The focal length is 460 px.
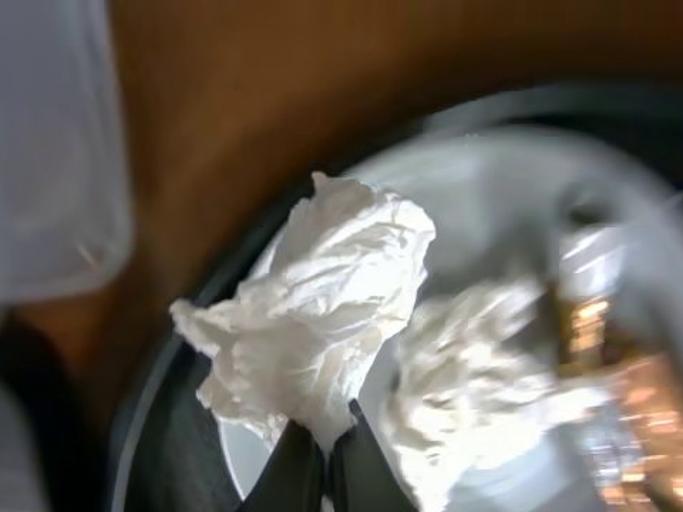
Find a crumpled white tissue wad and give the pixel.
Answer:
(325, 307)

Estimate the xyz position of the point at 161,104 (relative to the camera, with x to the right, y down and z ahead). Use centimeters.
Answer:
(-6.5, -5.5, 16.6)

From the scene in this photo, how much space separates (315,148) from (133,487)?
0.488ft

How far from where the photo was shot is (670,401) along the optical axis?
166mm

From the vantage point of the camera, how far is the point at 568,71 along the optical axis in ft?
0.582

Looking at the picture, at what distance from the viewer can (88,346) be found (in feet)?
0.578

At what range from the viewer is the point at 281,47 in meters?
0.167

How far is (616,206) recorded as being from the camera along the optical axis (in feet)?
0.582

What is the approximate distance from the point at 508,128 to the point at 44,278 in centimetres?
17.7

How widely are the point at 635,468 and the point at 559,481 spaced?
37 millimetres

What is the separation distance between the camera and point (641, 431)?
0.172 meters

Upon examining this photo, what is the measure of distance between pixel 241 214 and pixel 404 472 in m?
0.111

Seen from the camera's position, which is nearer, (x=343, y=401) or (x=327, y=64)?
(x=343, y=401)

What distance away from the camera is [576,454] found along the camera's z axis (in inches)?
7.97

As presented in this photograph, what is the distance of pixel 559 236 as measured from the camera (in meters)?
0.175

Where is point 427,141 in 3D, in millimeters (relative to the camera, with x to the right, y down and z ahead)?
(29, -38, 155)

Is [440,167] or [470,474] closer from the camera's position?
[440,167]
